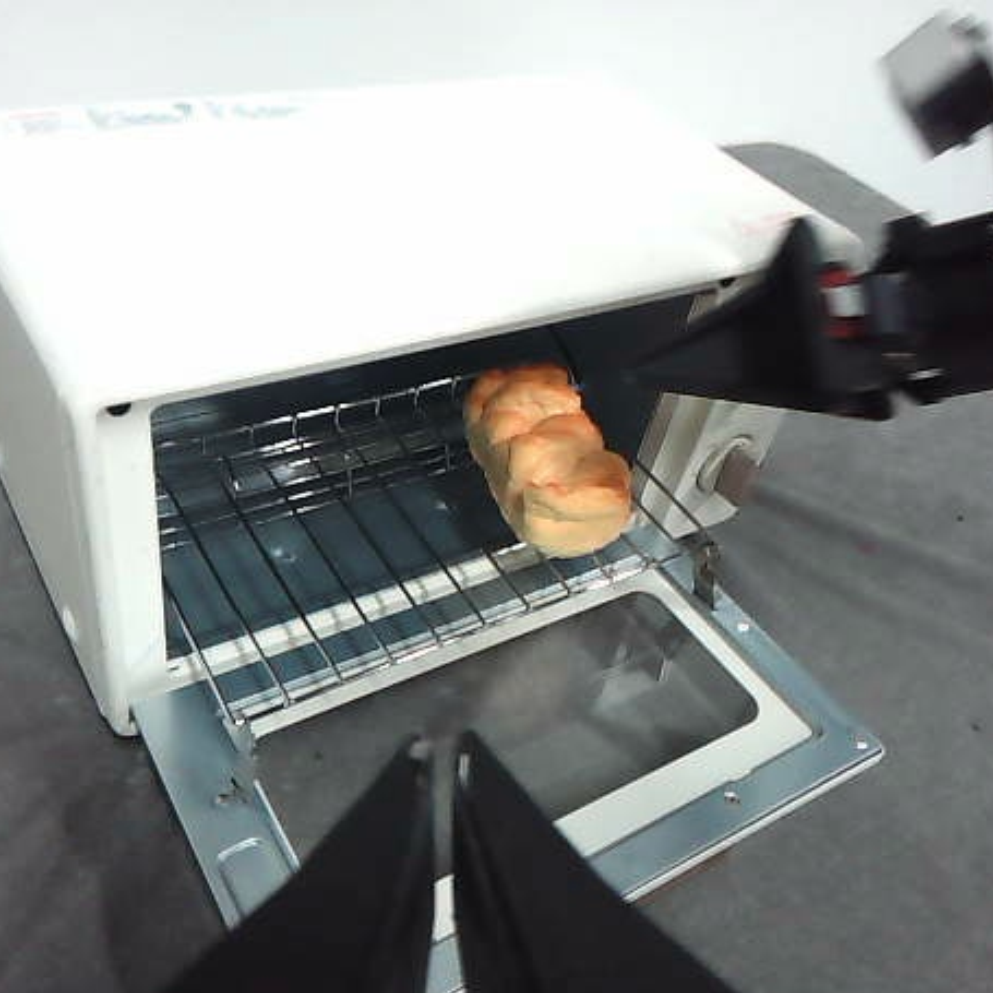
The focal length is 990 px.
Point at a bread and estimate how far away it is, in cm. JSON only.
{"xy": [561, 489], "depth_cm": 43.8}
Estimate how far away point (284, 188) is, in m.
0.402
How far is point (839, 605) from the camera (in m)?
0.575
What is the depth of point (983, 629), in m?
0.580
